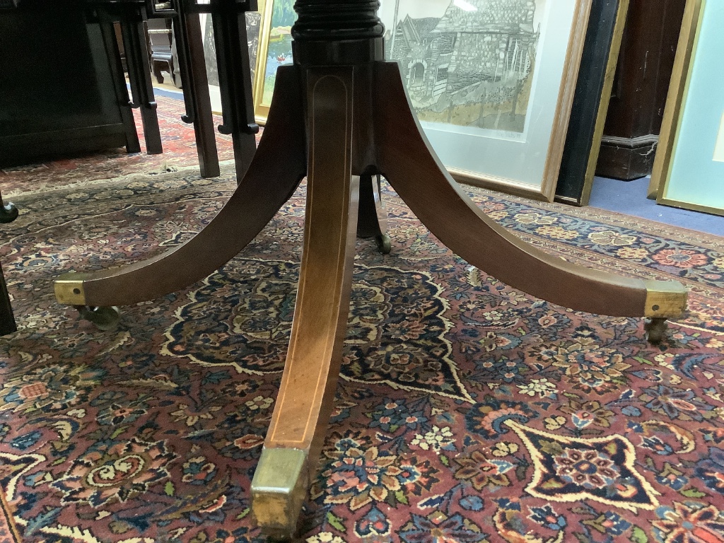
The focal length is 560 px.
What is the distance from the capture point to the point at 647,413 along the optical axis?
2.07 ft

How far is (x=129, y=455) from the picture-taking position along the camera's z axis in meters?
0.59

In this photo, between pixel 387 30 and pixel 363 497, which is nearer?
pixel 363 497

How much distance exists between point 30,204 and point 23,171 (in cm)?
49

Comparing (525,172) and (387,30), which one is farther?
(387,30)

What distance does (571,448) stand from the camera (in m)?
0.58

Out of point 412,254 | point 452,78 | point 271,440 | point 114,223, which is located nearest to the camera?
point 271,440

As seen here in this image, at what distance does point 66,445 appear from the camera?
0.60 metres

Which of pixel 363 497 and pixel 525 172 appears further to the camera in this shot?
pixel 525 172

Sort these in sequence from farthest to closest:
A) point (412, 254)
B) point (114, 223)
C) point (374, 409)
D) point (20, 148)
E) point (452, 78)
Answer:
point (20, 148) > point (452, 78) > point (114, 223) > point (412, 254) > point (374, 409)

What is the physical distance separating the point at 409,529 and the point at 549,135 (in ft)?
3.79

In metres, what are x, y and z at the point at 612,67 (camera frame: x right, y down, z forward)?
(0.58, -0.47, 1.31)

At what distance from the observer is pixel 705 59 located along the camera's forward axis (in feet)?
4.29

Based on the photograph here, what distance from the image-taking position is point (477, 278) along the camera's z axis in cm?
99

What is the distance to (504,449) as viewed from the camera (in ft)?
1.91

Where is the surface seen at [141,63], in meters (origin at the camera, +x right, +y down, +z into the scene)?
(-0.76, -0.71, 1.93)

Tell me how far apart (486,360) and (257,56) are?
2221 millimetres

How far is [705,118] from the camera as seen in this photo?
4.33ft

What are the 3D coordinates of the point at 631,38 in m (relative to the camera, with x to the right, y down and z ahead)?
(0.74, -0.64, 1.55)

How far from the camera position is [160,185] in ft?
5.51

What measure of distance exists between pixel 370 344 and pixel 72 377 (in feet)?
1.29

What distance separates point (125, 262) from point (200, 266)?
385 millimetres

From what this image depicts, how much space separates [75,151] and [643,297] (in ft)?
6.55
